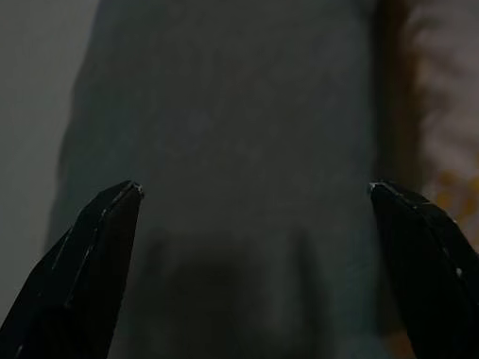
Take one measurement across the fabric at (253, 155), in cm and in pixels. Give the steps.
Physical size: about 21.9 cm
Edges: (60, 161), (372, 152)
Size in the image = sqrt((372 - 60)^2 + (161 - 152)^2) = 312 px
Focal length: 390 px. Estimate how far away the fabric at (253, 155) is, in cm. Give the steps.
Depth = focal length * physical size / size in the image = 390 * 21.9 / 312 = 27.4 cm
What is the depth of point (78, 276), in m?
0.071
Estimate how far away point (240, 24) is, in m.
0.269
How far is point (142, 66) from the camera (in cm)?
27.8
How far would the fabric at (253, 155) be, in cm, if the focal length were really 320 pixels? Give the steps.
Depth = focal length * physical size / size in the image = 320 * 21.9 / 312 = 22.5 cm
